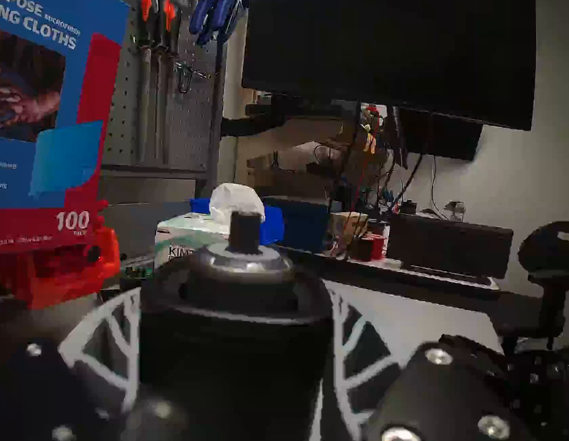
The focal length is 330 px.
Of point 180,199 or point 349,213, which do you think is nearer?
point 180,199

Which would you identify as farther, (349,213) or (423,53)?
(349,213)

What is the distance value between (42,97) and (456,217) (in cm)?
216.9

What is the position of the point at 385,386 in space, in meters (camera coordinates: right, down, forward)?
(0.022, 0.036, 0.071)

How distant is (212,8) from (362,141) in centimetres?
91.4

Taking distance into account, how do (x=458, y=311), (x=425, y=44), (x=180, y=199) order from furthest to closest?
(x=180, y=199)
(x=458, y=311)
(x=425, y=44)

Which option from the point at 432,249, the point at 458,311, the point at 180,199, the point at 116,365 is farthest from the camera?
the point at 432,249

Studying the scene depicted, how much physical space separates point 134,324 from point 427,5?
72.2cm

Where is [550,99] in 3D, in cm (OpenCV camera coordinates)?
(175.2, -75.9, 196.4)

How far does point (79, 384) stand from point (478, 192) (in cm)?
246.8

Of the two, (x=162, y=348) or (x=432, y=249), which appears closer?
(x=162, y=348)

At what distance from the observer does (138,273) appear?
51.6 cm

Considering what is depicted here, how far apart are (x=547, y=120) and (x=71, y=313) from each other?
2659 millimetres

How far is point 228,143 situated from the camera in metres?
1.048

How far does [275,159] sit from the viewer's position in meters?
1.312

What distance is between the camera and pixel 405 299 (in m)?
0.700

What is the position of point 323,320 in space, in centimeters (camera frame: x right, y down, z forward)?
(1.1, 2.6, 8.9)

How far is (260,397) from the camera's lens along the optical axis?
84 mm

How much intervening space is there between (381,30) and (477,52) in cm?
20.1

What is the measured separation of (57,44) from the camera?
212 mm

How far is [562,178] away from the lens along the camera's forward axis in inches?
78.61

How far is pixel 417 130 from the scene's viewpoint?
62.99 inches

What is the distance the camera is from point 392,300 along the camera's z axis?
68.9 centimetres
